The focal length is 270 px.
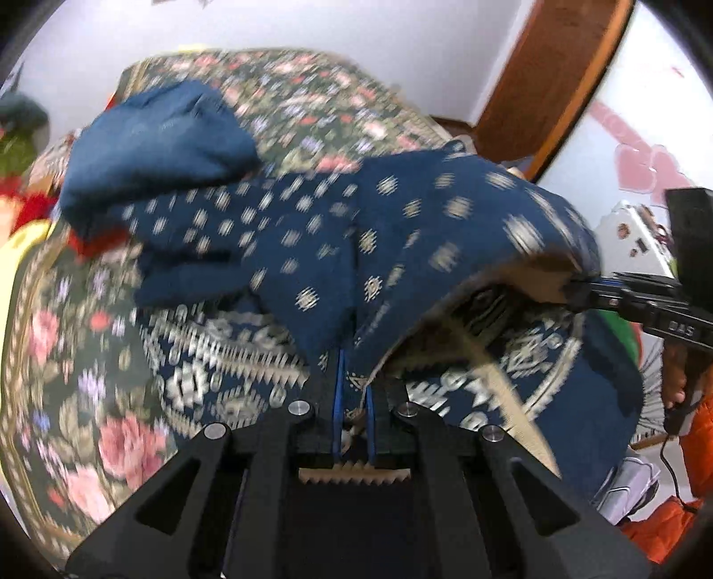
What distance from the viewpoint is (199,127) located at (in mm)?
234

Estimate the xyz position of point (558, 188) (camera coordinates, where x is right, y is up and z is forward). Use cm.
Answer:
(93.8, 46.3, 96.1)

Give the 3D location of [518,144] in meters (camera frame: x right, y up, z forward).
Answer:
(1.209, 1.069, 1.583)

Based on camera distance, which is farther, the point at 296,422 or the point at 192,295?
the point at 192,295

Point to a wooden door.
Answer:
(548, 76)

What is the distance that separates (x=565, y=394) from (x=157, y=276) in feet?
1.068

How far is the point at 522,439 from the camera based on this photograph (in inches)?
4.53

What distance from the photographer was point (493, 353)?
15.5 centimetres

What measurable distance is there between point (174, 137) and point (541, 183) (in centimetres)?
141.9

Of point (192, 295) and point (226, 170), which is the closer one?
point (192, 295)

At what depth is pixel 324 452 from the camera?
0.209 feet

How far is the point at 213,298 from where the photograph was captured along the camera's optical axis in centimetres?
20.0

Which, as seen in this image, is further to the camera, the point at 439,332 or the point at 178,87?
the point at 178,87

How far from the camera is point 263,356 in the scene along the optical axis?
0.592 ft

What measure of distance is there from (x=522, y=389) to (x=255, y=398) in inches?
6.78

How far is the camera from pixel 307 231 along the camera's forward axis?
0.207 meters

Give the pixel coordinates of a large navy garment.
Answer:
(339, 250)

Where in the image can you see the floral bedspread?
[80,356]

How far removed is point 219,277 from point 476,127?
95.68 inches

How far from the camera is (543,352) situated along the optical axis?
0.151 meters
